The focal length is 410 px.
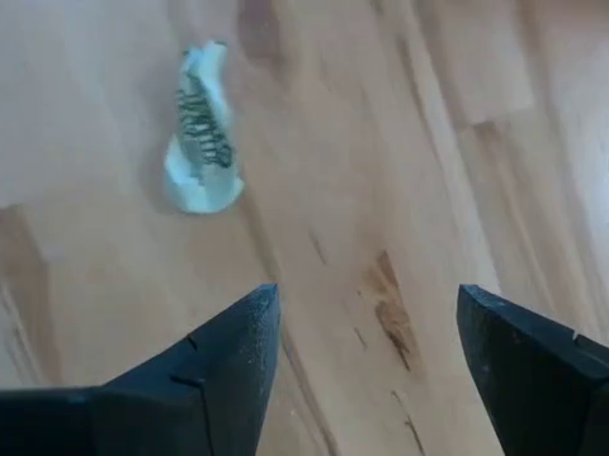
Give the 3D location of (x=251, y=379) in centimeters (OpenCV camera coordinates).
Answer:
(-1.0, 3.0, 8.2)

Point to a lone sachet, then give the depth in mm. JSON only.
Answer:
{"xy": [203, 133], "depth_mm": 150}

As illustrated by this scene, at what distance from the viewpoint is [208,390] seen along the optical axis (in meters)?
0.06

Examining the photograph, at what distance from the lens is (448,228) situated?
0.17 meters

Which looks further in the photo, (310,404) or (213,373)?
(310,404)

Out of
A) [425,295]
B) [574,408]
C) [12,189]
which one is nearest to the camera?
[574,408]

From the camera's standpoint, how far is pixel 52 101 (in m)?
0.15

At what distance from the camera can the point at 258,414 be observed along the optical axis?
0.285ft

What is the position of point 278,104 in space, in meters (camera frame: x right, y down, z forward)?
(-0.010, -0.048, 0.160)

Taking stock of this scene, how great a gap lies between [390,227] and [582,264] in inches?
3.81

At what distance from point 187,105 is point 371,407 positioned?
13.6 centimetres

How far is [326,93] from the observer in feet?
0.54

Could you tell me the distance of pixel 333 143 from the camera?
0.536 ft

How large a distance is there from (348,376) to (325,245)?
0.176 ft

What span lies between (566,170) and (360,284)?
11.0cm

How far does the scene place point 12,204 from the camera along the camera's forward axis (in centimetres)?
14.6

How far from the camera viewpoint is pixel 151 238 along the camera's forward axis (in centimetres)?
15.3

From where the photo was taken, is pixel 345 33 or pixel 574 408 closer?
pixel 574 408
